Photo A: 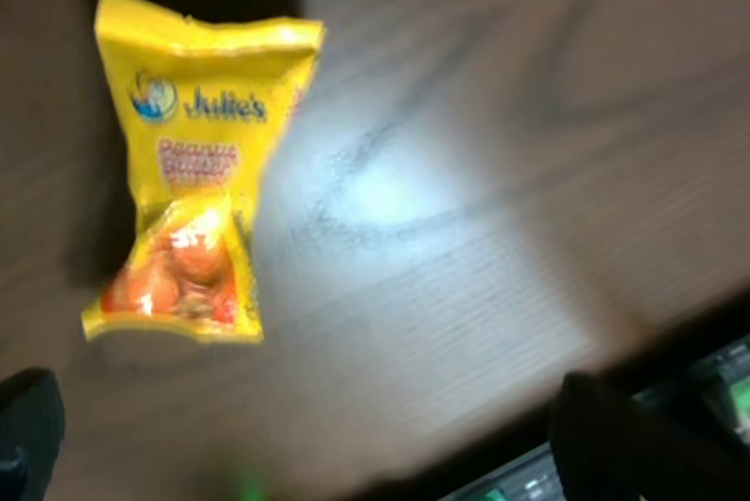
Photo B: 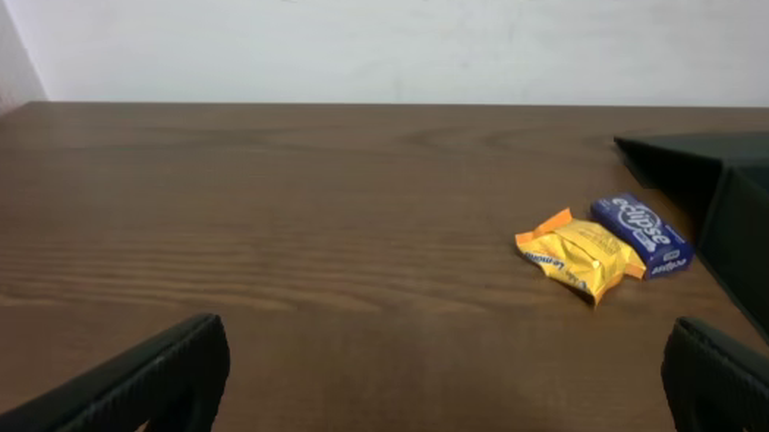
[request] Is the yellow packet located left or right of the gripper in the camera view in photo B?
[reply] right
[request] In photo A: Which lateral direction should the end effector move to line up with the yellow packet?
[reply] left
